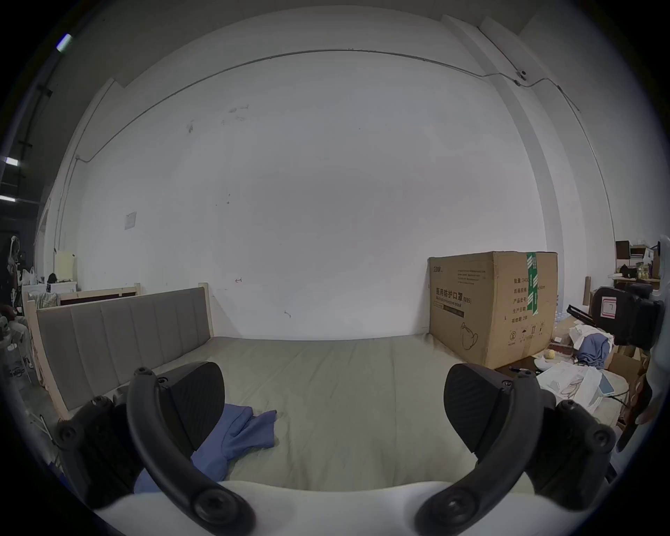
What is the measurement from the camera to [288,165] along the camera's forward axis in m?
1.215

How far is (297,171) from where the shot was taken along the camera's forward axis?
1.215m

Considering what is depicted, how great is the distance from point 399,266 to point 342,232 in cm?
42.0

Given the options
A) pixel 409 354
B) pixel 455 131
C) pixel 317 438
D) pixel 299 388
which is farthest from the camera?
pixel 455 131

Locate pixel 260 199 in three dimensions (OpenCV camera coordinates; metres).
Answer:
(-0.506, -0.468, 1.219)

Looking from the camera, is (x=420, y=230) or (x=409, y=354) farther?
(x=420, y=230)

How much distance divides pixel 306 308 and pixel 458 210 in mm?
1244

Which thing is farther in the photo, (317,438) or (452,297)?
(452,297)

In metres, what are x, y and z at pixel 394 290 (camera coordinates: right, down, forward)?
(0.368, 0.139, 1.209)

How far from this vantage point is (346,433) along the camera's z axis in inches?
16.09

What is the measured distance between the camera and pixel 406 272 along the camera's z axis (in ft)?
3.961

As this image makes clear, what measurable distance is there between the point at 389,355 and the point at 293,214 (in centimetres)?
100.0

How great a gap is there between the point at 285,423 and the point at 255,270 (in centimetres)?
96.2

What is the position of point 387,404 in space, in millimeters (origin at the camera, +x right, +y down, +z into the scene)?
(168, 436, 526)

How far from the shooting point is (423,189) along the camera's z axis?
1200 mm

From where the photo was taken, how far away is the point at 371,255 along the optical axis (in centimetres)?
121.0

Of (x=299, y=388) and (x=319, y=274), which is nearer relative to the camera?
(x=299, y=388)

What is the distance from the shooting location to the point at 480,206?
3.916 ft

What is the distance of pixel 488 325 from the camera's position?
61.1cm

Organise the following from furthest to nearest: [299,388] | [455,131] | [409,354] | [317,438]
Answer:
[455,131], [409,354], [299,388], [317,438]

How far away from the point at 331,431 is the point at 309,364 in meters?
0.448

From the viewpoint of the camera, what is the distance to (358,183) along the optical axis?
120.8 centimetres

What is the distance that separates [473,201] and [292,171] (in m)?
1.331
